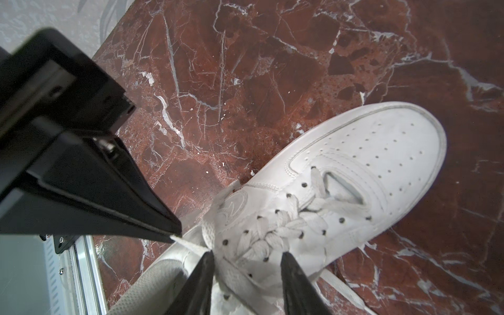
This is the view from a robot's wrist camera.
[request] Is the sneaker at (347,179) further left than the gripper is? Answer yes or no.
[reply] no
[request] Report the distance the sneaker at (347,179) lies ahead of the fingertips along the gripper's heading. Tell me briefly.
[reply] Around 1.3 inches forward.
[request] How much should the hand move up or down, in its own frame, to line up with the sneaker at (347,179)? Answer in a sentence.
[reply] I'd say 1.0 inches up.
